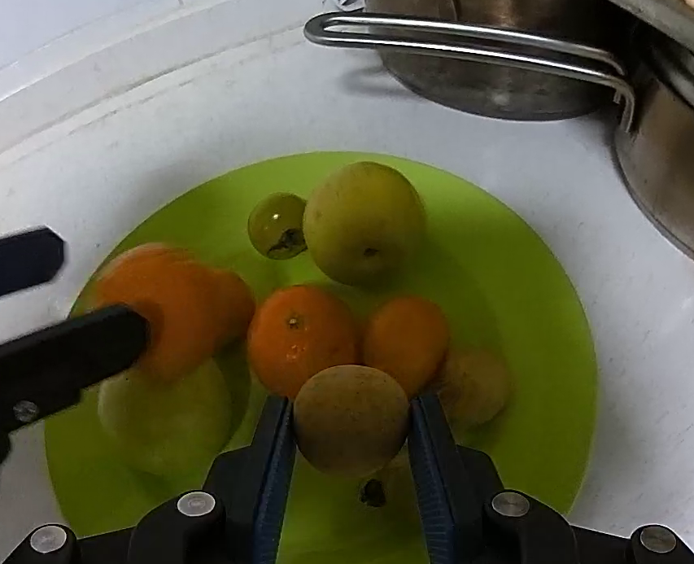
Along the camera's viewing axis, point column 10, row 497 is 18 centimeters out.
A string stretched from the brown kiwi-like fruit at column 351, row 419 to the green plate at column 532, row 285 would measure 12 centimeters.
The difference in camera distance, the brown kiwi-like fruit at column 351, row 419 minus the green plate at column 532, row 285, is -8 centimeters.
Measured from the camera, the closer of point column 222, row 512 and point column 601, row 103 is point column 222, row 512.
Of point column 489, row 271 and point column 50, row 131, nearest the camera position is point column 489, row 271.
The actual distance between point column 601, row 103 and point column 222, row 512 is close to 31 centimeters.
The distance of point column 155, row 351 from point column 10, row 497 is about 13 centimeters.
